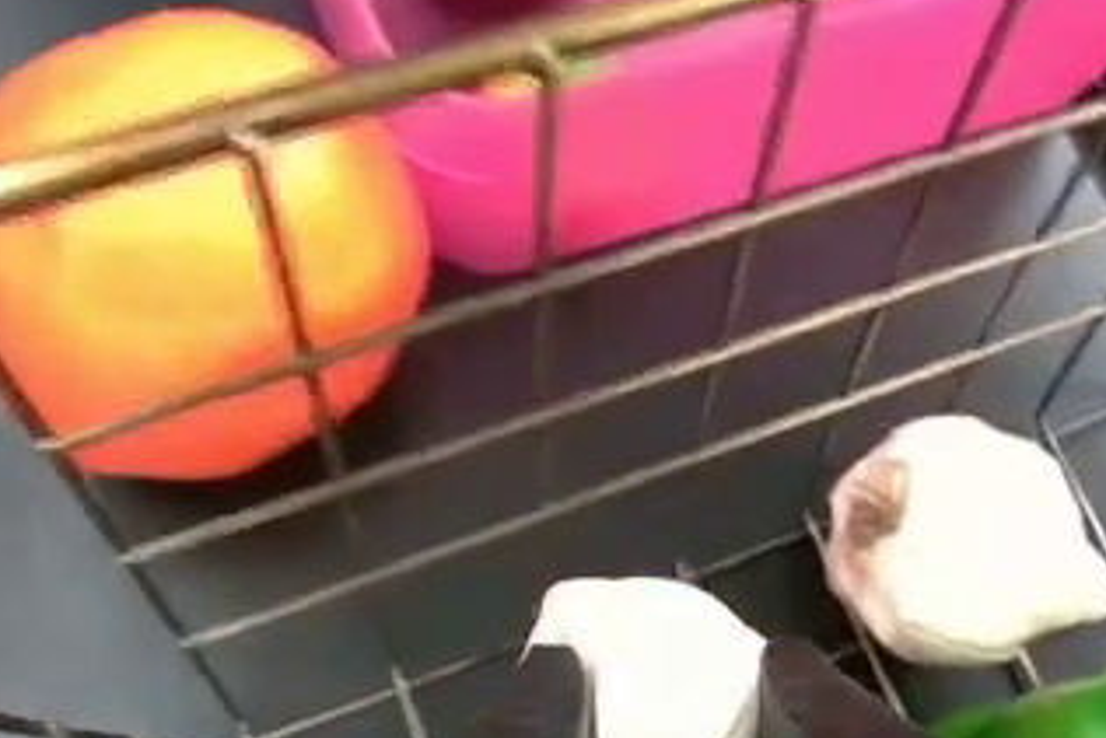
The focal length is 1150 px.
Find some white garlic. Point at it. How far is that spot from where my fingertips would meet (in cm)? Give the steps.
Where the fingertips would meet: at (692, 708), depth ≈ 10.9 cm
White garlic: at (964, 568), depth ≈ 19.0 cm
Ahead = object depth − fingertip depth = 19.0 − 10.9 = 8.1 cm
Right of the fingertips ≈ 5.3 cm
Down from the fingertips ≈ -0.9 cm
Distance = √(ahead² + right² + down²) = √(8.1² + 5.3² + (-0.9)²) = 9.7 cm
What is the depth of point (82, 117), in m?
0.159
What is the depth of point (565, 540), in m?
0.221
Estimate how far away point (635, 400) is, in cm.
23.2
